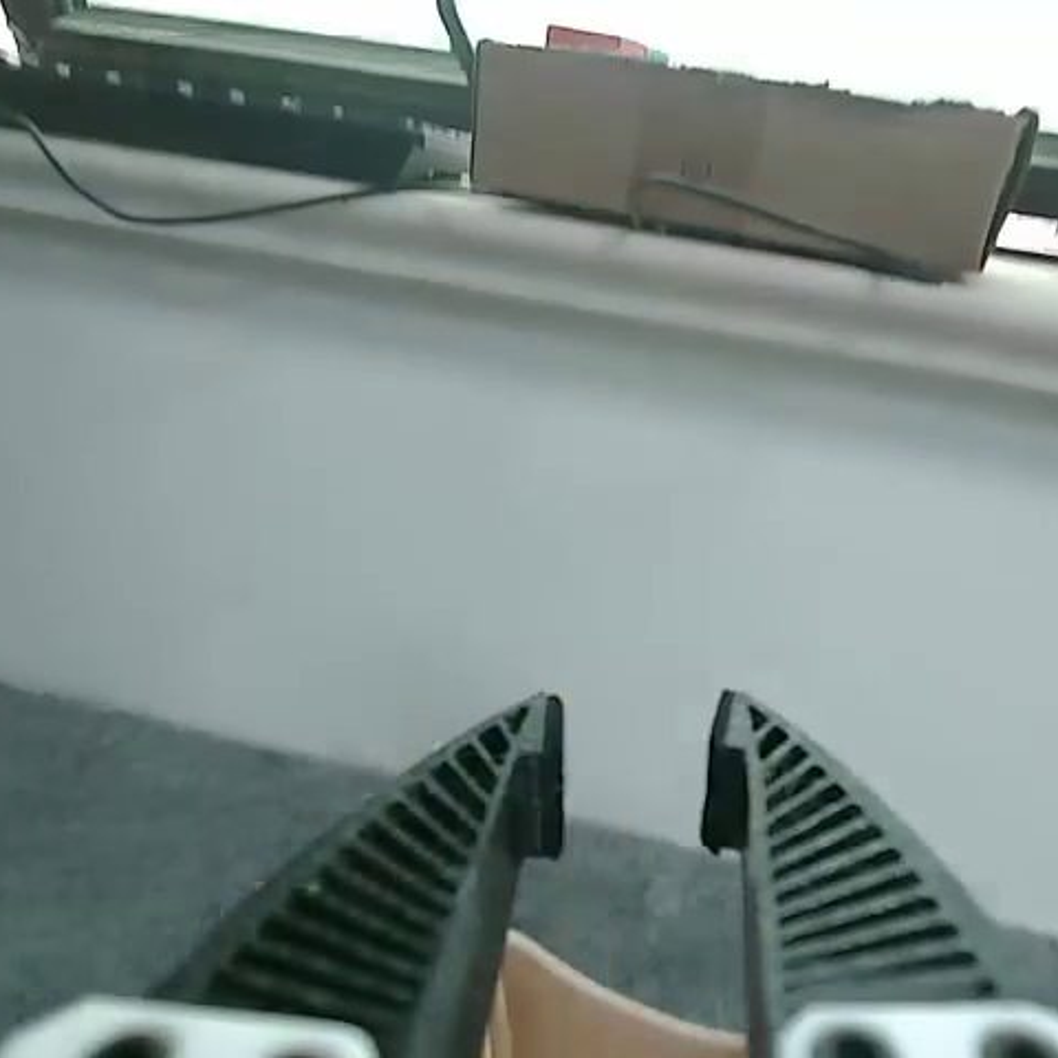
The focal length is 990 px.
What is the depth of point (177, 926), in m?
0.377
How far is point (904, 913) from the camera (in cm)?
8.9
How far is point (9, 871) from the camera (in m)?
0.388
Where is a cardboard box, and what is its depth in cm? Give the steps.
Position in the image: (920, 177)
Endpoints: (476, 124), (1009, 195)
Size in pixels = √((1009 − 476)² + (195 − 124)²) = 538 px
True size ≈ 18.0 cm
Distance from the camera = focal length × true size / size in pixels = 990 × 18.0 / 538 = 33.1 cm
